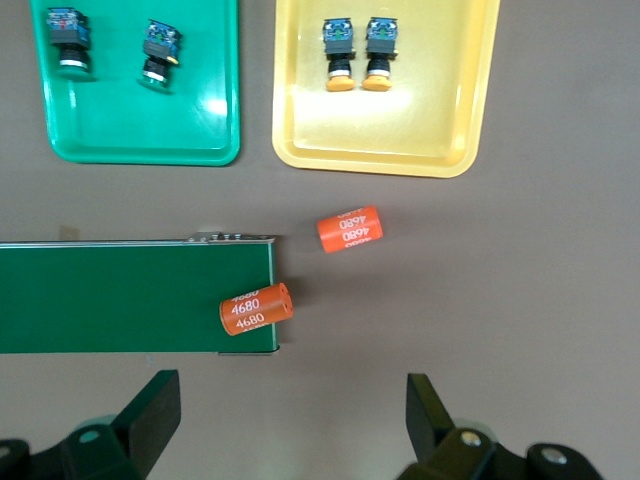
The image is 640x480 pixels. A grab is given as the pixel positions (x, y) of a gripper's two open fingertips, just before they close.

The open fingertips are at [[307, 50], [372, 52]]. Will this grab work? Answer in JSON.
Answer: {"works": true}

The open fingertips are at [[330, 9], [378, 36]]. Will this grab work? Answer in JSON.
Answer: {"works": false, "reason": "slips"}

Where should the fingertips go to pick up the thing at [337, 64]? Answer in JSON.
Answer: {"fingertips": [[317, 59], [363, 55]]}

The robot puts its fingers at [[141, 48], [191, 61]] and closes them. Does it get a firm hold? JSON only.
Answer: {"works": true}

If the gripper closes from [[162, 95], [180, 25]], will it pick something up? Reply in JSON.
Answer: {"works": true}

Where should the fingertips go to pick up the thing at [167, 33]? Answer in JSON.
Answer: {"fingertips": [[153, 92], [167, 20]]}

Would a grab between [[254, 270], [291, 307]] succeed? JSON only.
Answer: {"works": false, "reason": "finger_hits_object"}

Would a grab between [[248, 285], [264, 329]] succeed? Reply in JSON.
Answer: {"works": true}

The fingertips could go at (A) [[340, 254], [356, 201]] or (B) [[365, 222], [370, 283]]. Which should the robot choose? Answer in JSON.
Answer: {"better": "A", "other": "finger_hits_object"}

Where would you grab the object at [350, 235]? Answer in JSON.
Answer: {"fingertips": [[343, 205], [355, 248]]}

